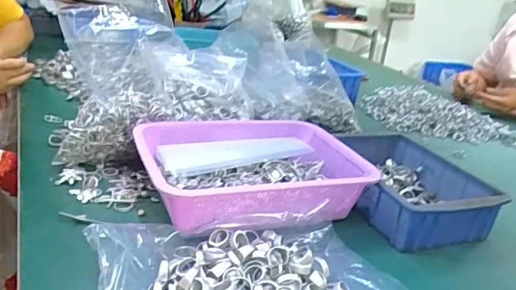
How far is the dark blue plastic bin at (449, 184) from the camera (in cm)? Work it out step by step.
Opposite edges: (337, 137), (492, 226)
Physical span ≈ 27.3 cm
Apparent span = sqrt((492 - 337)^2 + (226 - 137)^2) = 179 px
Focal length ≈ 450 px
Depth = focal length * physical span / apparent span = 450 * 27.3 / 179 = 68.6 cm
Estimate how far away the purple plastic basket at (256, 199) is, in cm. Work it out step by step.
Opposite edges: (150, 178), (380, 173)
Physical span ≈ 32.9 cm
Apparent span = sqrt((380 - 150)^2 + (178 - 173)^2) = 230 px
Depth = focal length * physical span / apparent span = 450 * 32.9 / 230 = 64.4 cm
